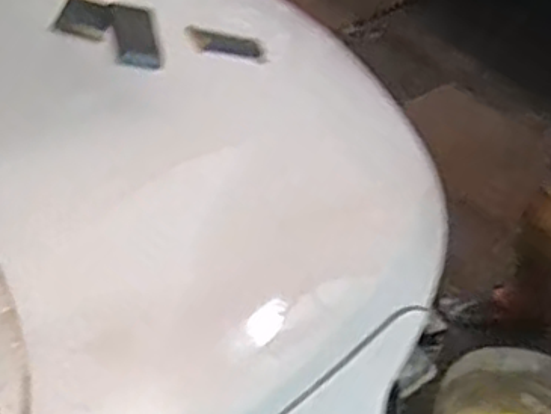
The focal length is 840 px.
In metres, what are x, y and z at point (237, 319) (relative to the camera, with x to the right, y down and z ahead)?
(-0.036, 0.106, 0.801)

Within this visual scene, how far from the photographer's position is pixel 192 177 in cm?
93.6

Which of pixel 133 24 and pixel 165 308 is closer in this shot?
pixel 165 308

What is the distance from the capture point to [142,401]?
2.313 feet

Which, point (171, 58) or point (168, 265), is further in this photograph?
point (171, 58)

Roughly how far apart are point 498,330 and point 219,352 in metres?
1.38

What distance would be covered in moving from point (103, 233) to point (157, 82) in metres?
0.33

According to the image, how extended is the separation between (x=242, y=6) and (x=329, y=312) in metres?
0.71

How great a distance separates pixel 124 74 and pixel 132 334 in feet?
1.53

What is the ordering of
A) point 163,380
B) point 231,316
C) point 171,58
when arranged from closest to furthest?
point 163,380, point 231,316, point 171,58

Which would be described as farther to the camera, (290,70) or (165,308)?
(290,70)

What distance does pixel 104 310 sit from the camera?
752 millimetres

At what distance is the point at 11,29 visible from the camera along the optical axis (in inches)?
44.03

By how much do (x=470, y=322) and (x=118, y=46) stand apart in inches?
47.87

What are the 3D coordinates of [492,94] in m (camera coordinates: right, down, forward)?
(0.637, -0.334, 2.596)

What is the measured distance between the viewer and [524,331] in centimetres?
206.4

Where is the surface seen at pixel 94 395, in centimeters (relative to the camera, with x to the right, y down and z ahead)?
(-14.8, 15.4, 68.3)

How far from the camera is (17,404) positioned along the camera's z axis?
0.68 m

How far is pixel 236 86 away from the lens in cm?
117.3

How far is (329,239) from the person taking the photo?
93.0 cm

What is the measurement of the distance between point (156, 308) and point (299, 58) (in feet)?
2.15

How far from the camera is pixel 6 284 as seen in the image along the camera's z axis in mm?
766

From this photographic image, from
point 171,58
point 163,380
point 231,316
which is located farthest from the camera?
point 171,58
